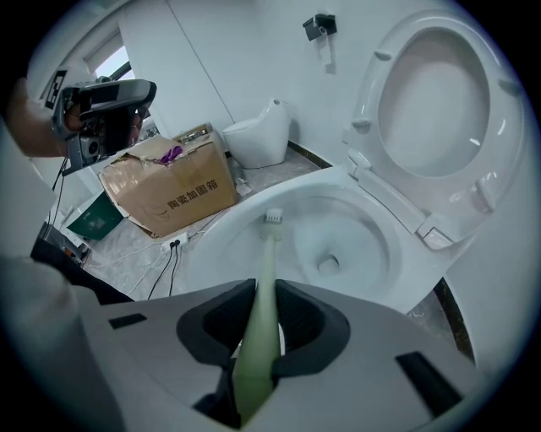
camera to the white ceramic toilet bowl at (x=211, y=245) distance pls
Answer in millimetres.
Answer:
238
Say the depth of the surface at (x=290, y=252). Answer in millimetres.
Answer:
394
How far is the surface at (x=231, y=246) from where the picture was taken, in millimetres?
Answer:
274
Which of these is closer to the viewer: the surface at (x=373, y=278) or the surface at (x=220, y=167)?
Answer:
surface at (x=373, y=278)
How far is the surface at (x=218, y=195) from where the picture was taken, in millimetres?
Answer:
831
